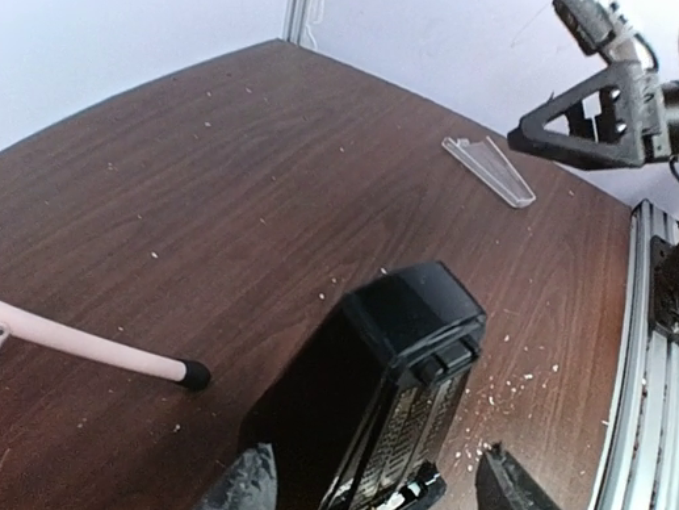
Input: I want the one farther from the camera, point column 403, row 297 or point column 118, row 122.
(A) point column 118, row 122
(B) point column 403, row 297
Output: (A) point column 118, row 122
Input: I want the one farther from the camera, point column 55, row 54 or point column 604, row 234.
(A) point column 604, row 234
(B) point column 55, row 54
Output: (A) point column 604, row 234
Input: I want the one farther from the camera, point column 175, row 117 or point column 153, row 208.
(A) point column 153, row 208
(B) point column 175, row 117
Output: (B) point column 175, row 117
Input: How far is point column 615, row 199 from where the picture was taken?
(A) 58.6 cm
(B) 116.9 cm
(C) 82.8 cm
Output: (A) 58.6 cm
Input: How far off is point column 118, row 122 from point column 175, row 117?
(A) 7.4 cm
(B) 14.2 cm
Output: (A) 7.4 cm
